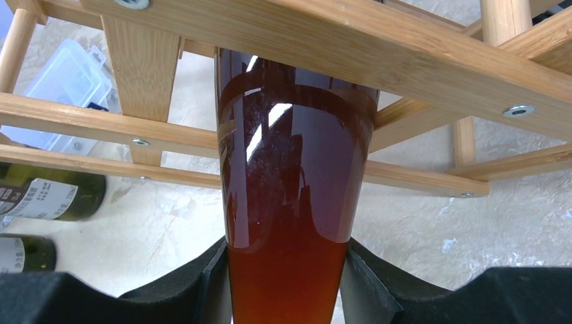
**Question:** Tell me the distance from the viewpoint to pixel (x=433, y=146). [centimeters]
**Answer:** 24.8

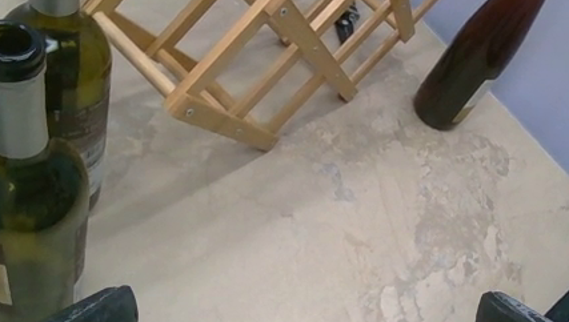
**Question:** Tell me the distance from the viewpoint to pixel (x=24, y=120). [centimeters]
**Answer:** 29.0

